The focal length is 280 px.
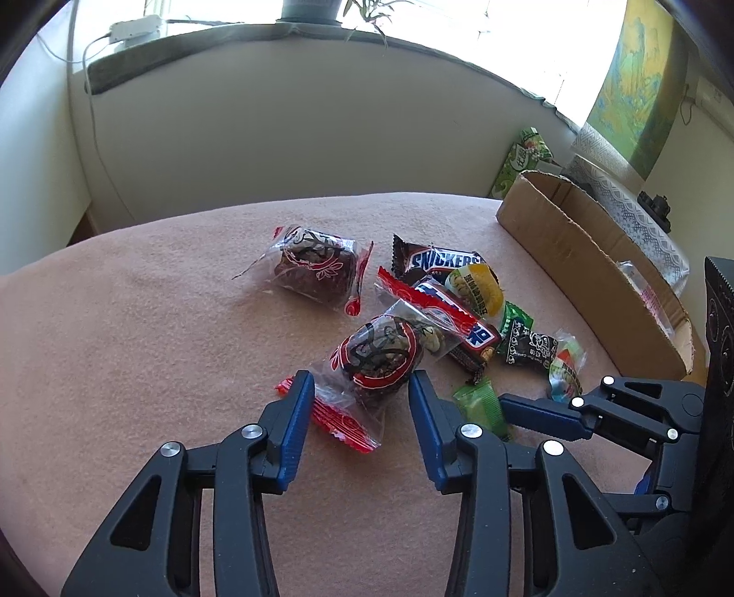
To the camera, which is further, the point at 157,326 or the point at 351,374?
the point at 157,326

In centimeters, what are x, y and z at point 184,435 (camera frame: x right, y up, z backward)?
(-8.2, -6.0, -10.1)

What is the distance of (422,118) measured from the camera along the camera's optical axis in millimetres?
573

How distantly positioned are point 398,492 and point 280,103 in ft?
1.995

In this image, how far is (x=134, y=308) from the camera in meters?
0.132

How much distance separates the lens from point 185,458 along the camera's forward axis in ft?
0.202

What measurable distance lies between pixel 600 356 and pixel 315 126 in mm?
615

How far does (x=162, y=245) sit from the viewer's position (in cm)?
16.5

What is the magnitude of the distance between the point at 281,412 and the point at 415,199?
229 millimetres

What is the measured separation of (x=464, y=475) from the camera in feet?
0.211

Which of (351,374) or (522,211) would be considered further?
(522,211)

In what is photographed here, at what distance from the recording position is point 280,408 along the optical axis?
0.089 metres

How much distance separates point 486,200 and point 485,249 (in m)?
0.106

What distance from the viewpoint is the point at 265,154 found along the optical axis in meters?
0.513

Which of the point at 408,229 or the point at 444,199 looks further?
the point at 444,199

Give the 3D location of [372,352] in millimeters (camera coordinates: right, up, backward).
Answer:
(4, -19, -113)

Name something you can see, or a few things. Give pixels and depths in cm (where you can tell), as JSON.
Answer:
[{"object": "cardboard box", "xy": [583, 250], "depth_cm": 17.9}, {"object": "pink cloth-covered table", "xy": [115, 322]}]

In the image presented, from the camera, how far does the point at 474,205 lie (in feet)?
0.899
